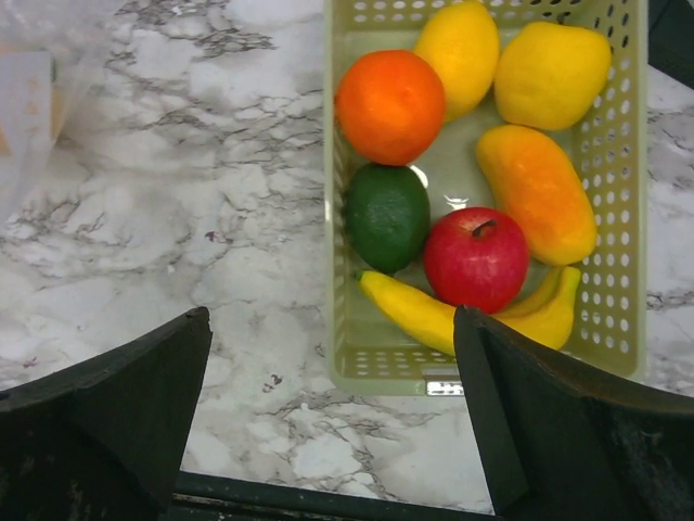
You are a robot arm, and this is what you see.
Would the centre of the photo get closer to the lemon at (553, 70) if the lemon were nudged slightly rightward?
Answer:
no
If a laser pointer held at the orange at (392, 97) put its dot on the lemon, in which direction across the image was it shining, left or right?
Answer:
right
